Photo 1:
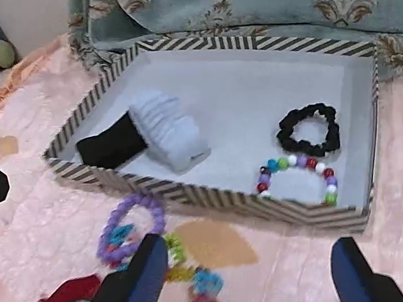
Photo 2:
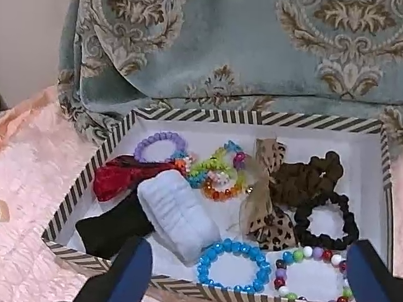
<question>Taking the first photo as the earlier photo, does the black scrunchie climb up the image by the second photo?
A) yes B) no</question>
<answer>B) no</answer>
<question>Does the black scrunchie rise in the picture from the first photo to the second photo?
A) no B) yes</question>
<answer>A) no</answer>
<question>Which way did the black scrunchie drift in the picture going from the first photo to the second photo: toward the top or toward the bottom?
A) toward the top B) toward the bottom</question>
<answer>B) toward the bottom</answer>
